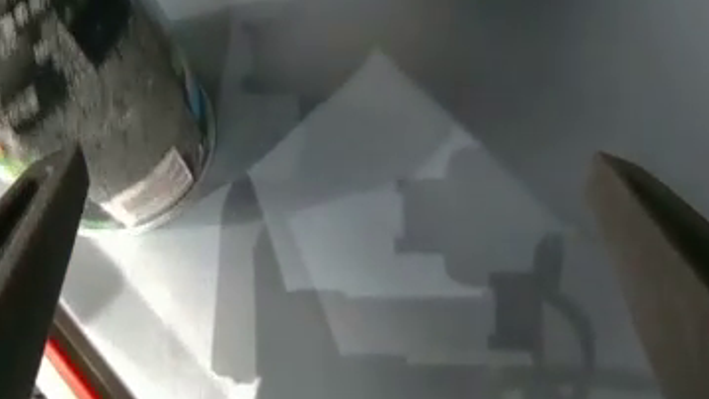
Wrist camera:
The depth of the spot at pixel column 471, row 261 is 22.9 centimetres.
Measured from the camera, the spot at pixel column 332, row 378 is 21.3 centimetres away.
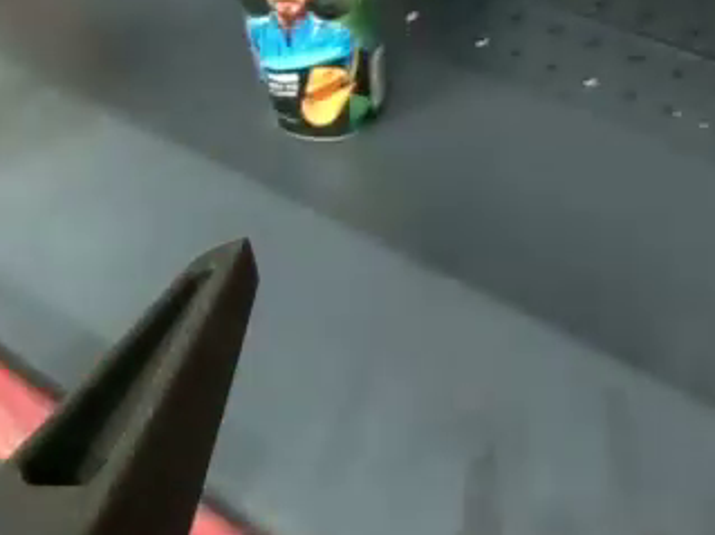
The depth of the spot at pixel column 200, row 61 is 50.0 centimetres.
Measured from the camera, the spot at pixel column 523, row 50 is 46.5 centimetres away.
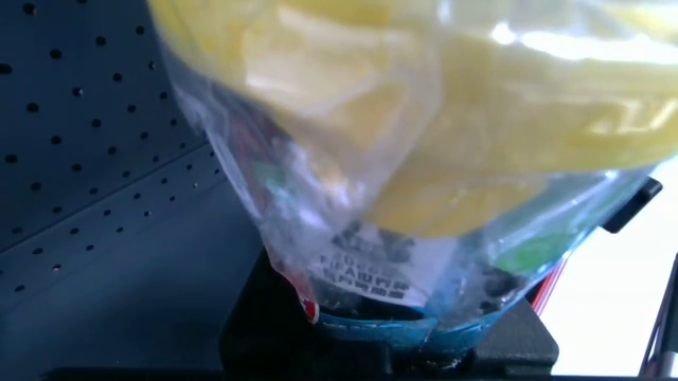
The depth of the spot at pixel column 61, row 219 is 24.6 centimetres.
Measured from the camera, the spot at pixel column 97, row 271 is 28.1 centimetres away.
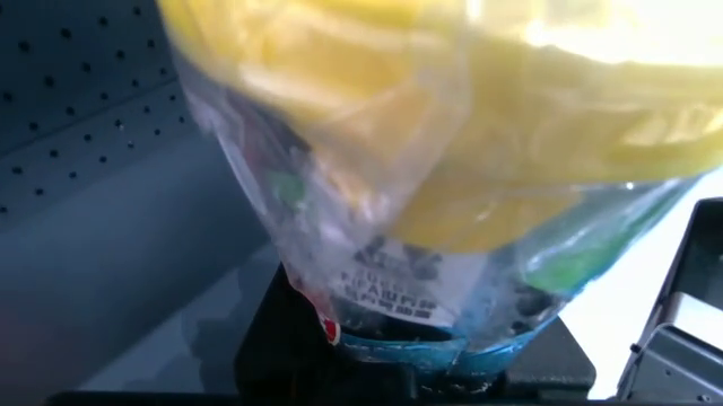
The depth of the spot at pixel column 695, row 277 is 41.4 centimetres.
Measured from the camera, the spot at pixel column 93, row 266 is 26.2 centimetres away.
